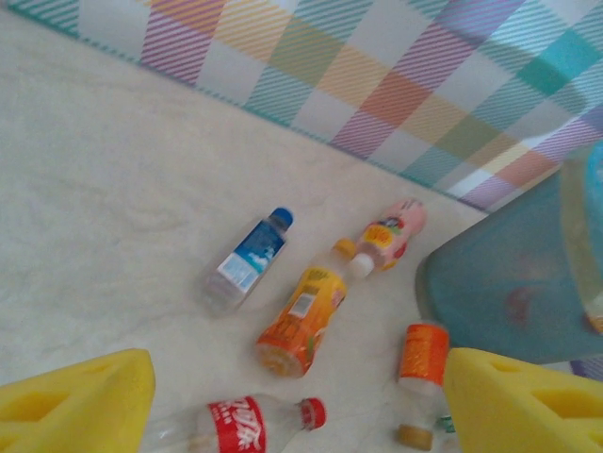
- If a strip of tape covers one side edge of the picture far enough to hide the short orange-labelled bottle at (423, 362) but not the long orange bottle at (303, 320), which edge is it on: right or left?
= right
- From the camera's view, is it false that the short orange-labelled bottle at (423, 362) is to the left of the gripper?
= yes
